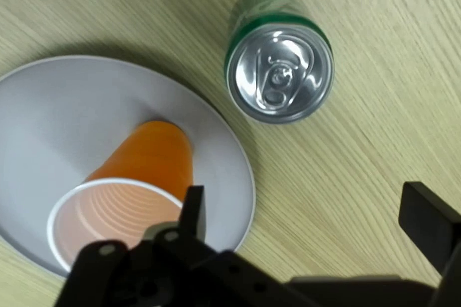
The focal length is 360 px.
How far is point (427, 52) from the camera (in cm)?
27.8
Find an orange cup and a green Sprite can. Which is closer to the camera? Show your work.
Orange cup: pixel (128, 196), depth ≈ 28.7 cm
Green Sprite can: pixel (279, 59), depth ≈ 17.7 cm
Compare the depths: 17.7 < 28.7
Closer to the camera: green Sprite can
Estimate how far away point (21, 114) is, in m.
0.307
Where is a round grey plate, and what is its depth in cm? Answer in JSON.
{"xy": [62, 109], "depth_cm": 30.5}
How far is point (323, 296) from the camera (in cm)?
8.8
